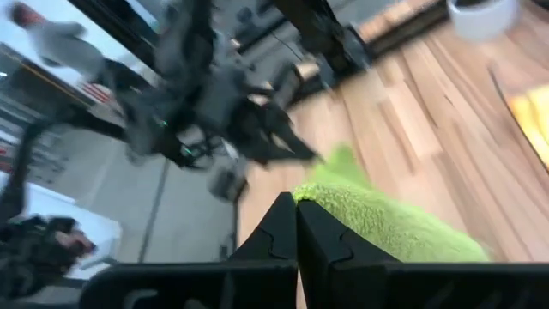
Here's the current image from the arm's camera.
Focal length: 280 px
**Question:** Kindly provide the distance between the surface at column 262, row 144 and the surface at column 50, row 203. Answer in inches. Spell it out.
**Answer:** one hundred twenty inches

**Question:** I'd like to know the distance between the surface at column 334, row 132 and the surface at column 71, row 164. Answer in inches. Spell it out.
**Answer:** two hundred twenty-seven inches

**Question:** Need depth of the surface at column 285, row 227 from the camera. Answer in inches. Spell it out.
**Answer:** three inches

**Question:** Which is closest to the camera between the surface at column 71, row 164 and the surface at column 50, row 203?
**Answer:** the surface at column 50, row 203

**Question:** Less than 60 inches from the camera: is that where the surface at column 243, row 203 is? Yes or no?
**Answer:** yes

**Question:** What's the range from the camera to the surface at column 115, row 164, in inches? Spell it out.
**Answer:** one hundred fifty-four inches

**Question:** By what amount is the surface at column 334, row 132 deeper than the surface at column 262, row 144, in inches? Spell it out.
**Answer:** fourteen inches

**Question:** How far is the surface at column 243, row 203 to the surface at column 115, row 164, in inches? Spell it out.
**Answer:** one hundred fifty-one inches

